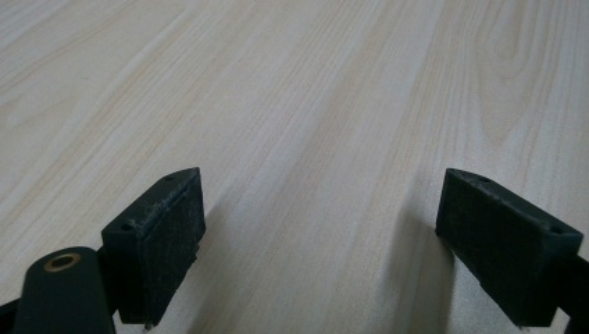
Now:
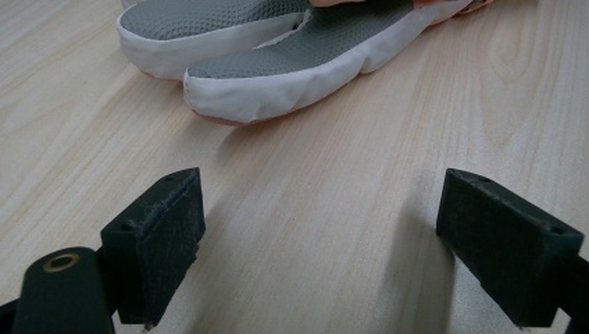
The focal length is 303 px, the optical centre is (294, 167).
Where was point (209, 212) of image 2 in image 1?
[209, 207]
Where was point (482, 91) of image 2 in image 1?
[480, 87]
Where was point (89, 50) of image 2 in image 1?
[91, 47]
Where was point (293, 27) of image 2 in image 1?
moved
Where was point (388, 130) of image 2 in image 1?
[386, 125]
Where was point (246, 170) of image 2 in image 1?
[246, 165]
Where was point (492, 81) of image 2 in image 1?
[490, 78]
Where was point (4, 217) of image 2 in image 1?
[7, 210]
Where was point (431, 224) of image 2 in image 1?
[428, 218]
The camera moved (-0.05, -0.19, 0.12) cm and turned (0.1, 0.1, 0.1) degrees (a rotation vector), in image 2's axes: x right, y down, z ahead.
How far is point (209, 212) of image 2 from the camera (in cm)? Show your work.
In image 1: (209, 207)
Lens distortion: small
Without the rotation = (209, 207) rotated by (-0.1, -0.1, -0.1) degrees = (208, 208)
Disparity in y = 208 − 212 = -4 px, too small to triangulate
Depth ≈ 10.7 cm
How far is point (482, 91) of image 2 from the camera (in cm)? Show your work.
In image 1: (480, 87)
Lens distortion: small
Without the rotation = (480, 87) rotated by (-0.1, -0.1, -0.1) degrees = (479, 87)
Disparity in y = 87 − 91 = -4 px, too small to triangulate
Depth ≈ 13.4 cm
